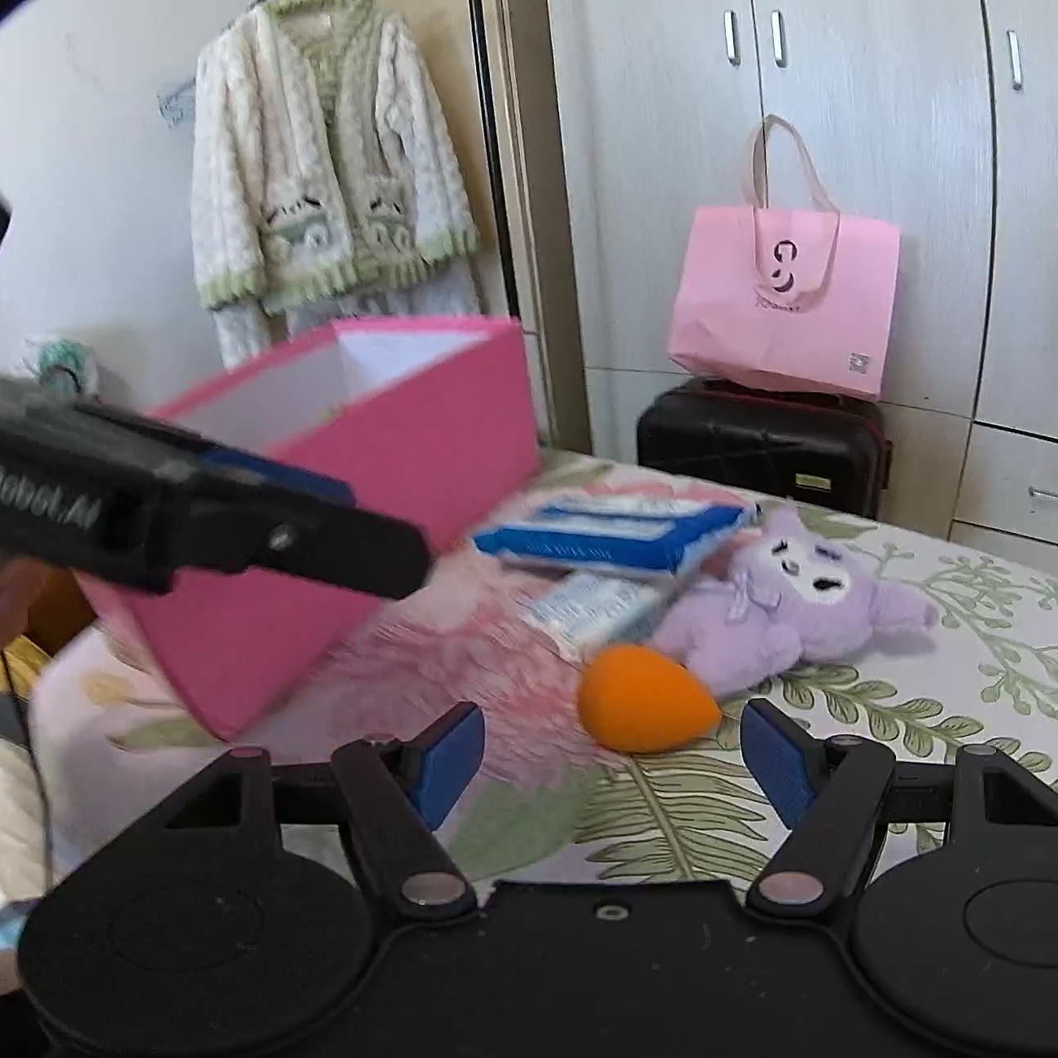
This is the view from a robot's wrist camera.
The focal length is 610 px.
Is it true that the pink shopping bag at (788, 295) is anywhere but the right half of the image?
no

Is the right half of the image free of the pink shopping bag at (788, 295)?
no

